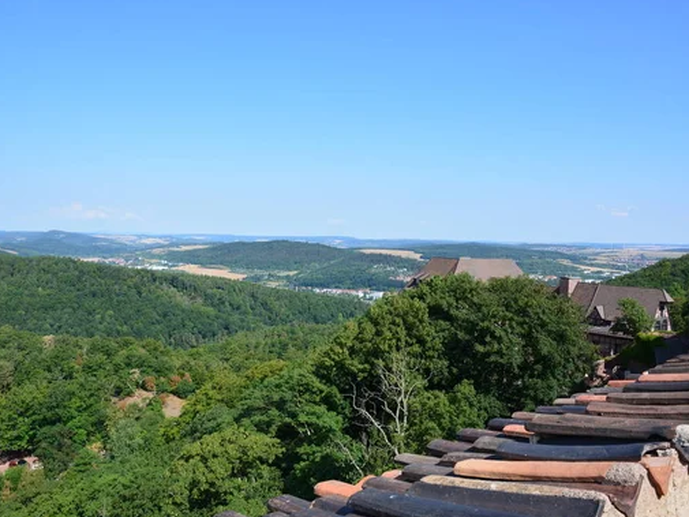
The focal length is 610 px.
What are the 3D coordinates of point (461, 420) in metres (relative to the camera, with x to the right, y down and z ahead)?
(3.36, 4.66, 17.51)

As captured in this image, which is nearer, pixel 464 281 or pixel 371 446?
pixel 371 446

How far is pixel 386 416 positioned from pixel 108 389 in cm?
4145

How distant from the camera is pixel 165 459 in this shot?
93.2 feet

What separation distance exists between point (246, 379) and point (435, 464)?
3725cm

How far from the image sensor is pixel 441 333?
862 inches

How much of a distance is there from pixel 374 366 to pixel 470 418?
384cm

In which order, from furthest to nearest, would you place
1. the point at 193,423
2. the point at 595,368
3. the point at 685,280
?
the point at 685,280, the point at 193,423, the point at 595,368

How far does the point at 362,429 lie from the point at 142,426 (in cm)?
2778

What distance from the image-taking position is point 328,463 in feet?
57.5

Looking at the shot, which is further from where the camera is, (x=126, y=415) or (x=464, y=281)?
(x=126, y=415)

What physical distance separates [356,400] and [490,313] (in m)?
5.53

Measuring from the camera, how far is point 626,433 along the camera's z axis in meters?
3.37

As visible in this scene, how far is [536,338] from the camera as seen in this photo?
68.1ft

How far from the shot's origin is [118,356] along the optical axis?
61.5 metres

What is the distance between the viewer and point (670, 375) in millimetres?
5279

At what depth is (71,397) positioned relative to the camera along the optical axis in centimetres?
4936

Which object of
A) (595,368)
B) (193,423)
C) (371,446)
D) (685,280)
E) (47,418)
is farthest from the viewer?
(685,280)

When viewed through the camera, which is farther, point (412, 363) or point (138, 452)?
point (138, 452)

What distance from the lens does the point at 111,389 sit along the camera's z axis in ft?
183

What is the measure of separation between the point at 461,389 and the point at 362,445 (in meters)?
3.58

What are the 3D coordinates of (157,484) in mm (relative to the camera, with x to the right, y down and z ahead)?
(-6247, 7574, 20339)

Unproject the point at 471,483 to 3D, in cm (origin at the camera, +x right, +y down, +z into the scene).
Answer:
(63, 113, 306)
